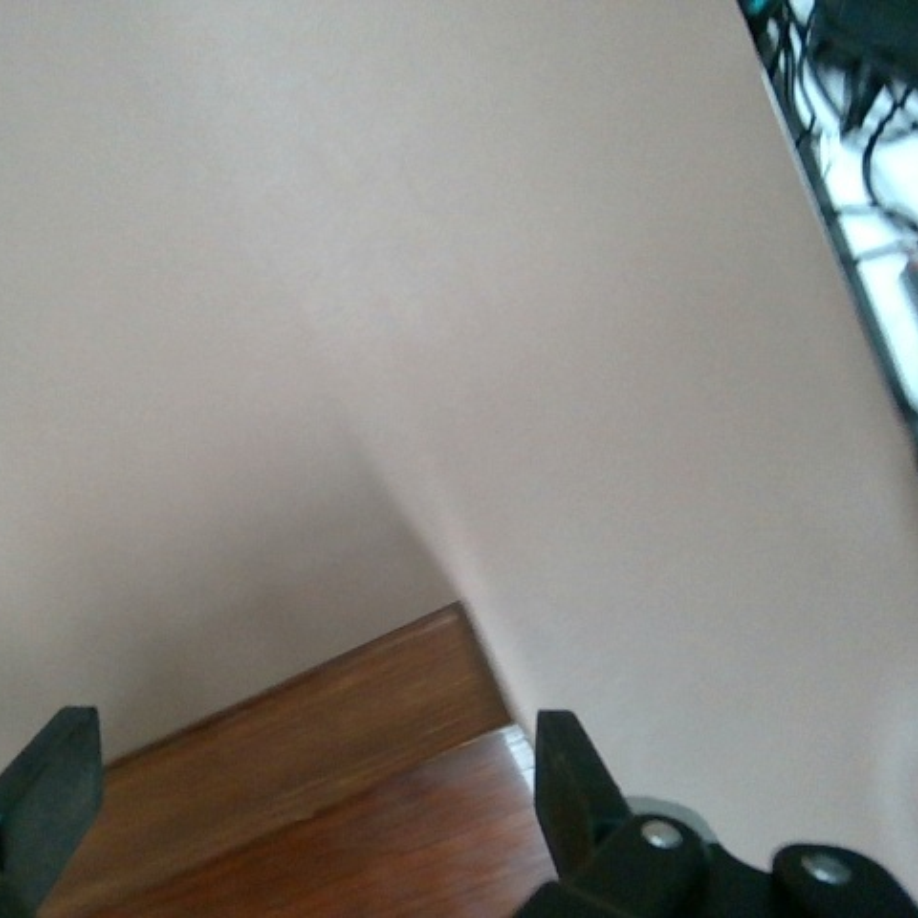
**Question:** How far should the fingers shift up or down, in the wrist frame, to be in line with the box near x=320, y=765, in millimetres? No need to be exact.
**Answer:** In the end effector frame, the vertical misalignment between the approach axis and the box near x=320, y=765 is 120 mm down.

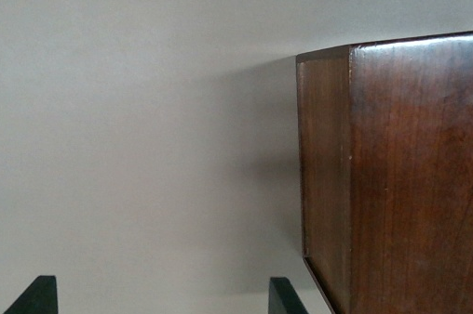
**Question:** How far should the fingers shift up or down, in the wrist frame, to be in line with the box near x=406, y=185, in millimetres? No need to be exact.
**Answer:** In the end effector frame, the vertical misalignment between the approach axis and the box near x=406, y=185 is 17 mm up.

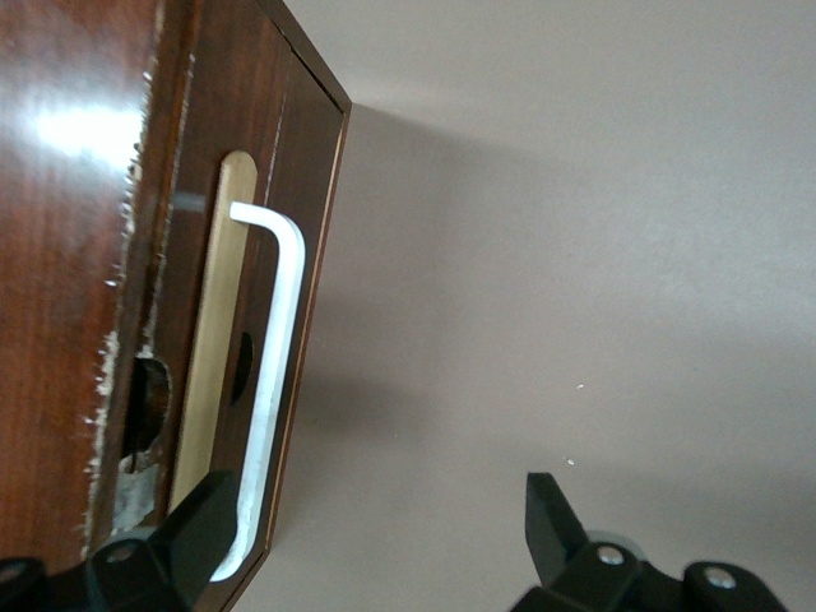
**Question:** How far should the fingers shift up or down, in the wrist frame, to be in line with the handle near x=274, y=357, in millimetres? No need to be exact.
**Answer:** In the end effector frame, the vertical misalignment between the approach axis and the handle near x=274, y=357 is 40 mm up.

